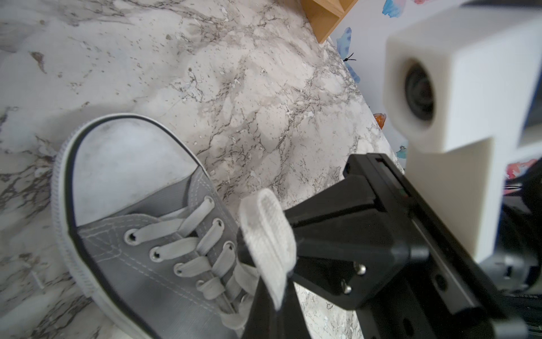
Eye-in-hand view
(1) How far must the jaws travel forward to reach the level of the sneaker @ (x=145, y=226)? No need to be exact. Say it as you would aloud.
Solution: Two centimetres
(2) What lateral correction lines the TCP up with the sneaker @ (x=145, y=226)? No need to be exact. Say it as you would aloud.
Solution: Left seven centimetres
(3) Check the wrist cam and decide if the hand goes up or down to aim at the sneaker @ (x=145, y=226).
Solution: Up
